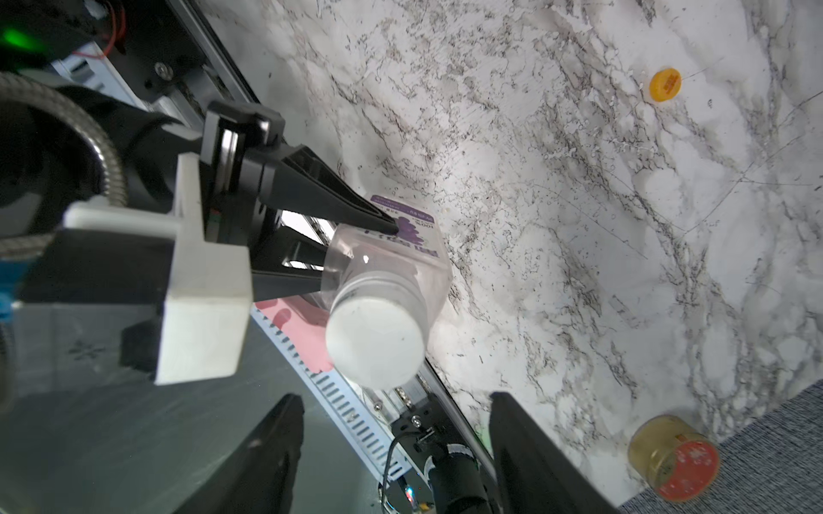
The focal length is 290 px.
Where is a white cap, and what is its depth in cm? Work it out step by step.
Pixel: (378, 327)
Edge pixels: (327, 322), (427, 337)
Apparent size = √((427 - 327)² + (337 - 322)²) = 101 px
Physical size ≈ 4.2 cm
Distance from the camera = focal length · physical size / apparent size = 290 · 4.2 / 101 = 12.1 cm
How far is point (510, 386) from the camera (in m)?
0.379
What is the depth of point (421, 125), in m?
0.299
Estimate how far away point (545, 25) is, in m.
0.293
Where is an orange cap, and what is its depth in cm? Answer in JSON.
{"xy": [664, 86], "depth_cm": 31.2}
